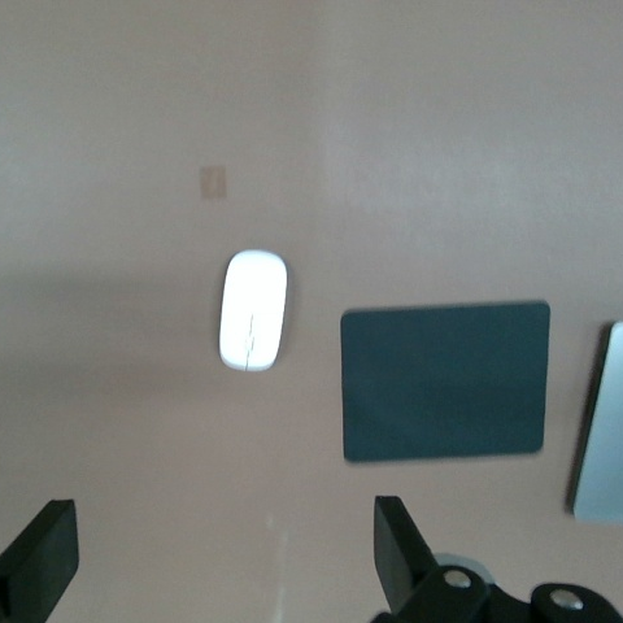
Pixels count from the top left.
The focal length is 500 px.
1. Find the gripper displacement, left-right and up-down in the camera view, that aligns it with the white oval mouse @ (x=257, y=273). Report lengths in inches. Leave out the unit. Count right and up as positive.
+0.3, +3.0
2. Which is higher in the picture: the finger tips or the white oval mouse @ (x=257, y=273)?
the white oval mouse @ (x=257, y=273)
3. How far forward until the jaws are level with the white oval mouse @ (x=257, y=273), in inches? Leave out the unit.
12.6
